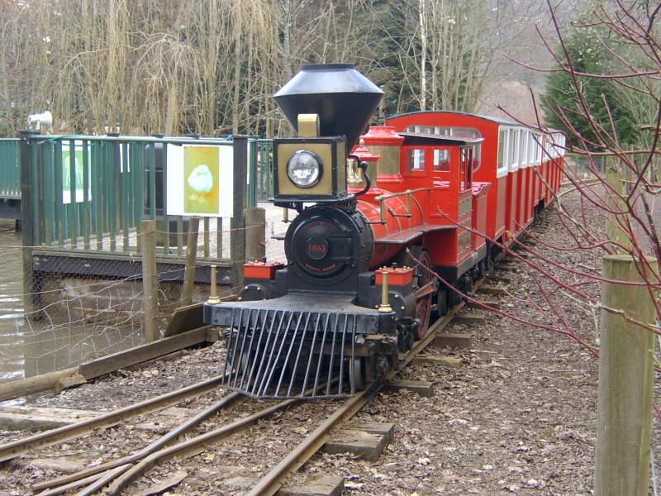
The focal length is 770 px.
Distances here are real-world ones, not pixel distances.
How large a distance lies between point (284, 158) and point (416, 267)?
2036mm

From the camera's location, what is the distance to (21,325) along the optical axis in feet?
37.3

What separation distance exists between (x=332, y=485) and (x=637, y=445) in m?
2.71

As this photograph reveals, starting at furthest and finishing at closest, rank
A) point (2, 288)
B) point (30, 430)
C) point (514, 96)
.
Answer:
point (514, 96) > point (2, 288) > point (30, 430)

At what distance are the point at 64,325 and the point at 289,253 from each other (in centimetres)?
471

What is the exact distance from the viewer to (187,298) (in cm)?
927

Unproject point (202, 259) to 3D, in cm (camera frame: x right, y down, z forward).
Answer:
(-175, 16, 1049)

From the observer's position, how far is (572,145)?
270 centimetres

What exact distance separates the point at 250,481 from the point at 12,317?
8.36m

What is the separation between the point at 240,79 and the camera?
1881cm

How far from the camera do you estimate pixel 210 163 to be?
9.51 metres

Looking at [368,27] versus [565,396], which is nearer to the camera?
[565,396]

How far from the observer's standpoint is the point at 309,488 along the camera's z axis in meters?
4.64

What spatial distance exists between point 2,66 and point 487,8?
1481 centimetres

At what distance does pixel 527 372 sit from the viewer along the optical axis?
24.9ft

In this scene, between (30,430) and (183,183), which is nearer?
(30,430)

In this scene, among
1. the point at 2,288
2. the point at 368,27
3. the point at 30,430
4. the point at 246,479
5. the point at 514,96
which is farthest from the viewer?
the point at 514,96

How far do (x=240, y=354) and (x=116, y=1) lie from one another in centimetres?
1002

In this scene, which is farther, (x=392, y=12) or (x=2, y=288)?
(x=392, y=12)

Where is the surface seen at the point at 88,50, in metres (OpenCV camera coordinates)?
(-4.54, -3.72, 14.50)

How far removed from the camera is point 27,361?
9.88 metres

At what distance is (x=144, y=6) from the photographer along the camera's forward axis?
14891 millimetres

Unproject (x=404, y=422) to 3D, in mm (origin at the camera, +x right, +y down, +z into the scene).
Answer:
(585, 1383, 6109)
